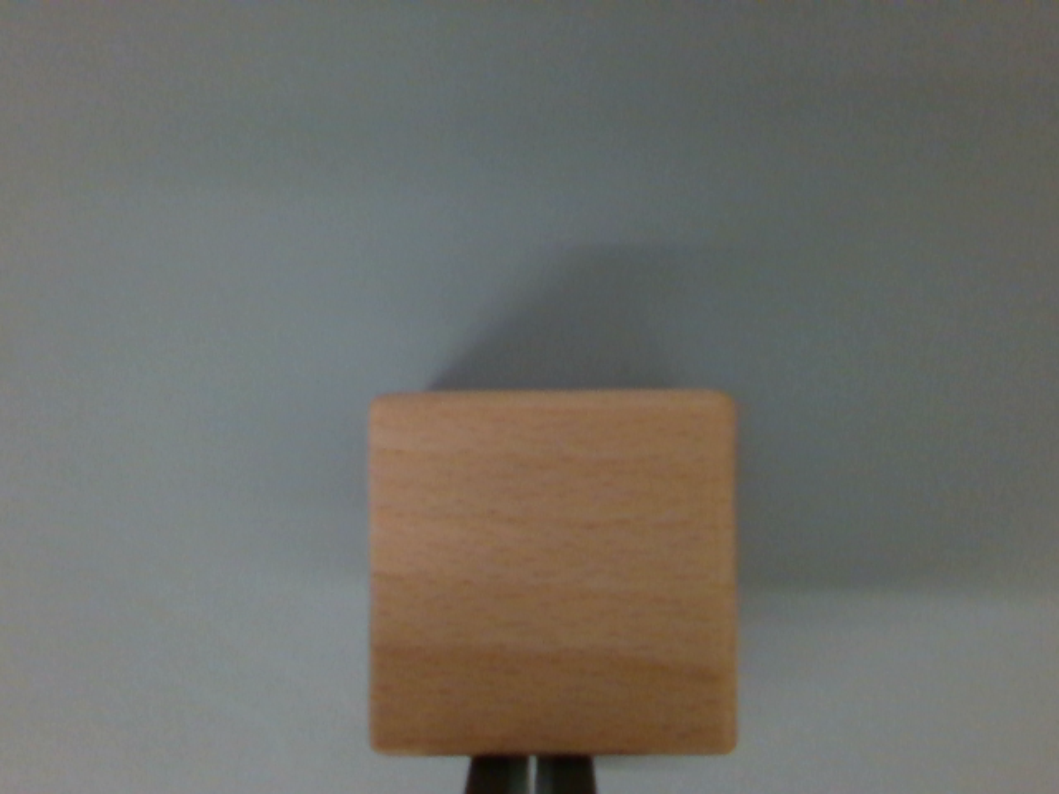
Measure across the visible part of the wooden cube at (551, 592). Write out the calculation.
Actual size ≈ 4.2 cm
Edges: (371, 592), (735, 592)
Apparent size = 735 - 371 = 364 px
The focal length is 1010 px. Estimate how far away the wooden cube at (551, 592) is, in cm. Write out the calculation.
Distance from the camera = focal length × actual size / apparent size = 1010 × 4.2 / 364 = 11.7 cm
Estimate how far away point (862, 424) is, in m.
0.16
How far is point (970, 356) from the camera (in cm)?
15.7
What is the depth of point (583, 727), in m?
0.12
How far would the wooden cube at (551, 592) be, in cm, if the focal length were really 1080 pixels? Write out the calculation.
Distance from the camera = focal length × actual size / apparent size = 1080 × 4.2 / 364 = 12.5 cm
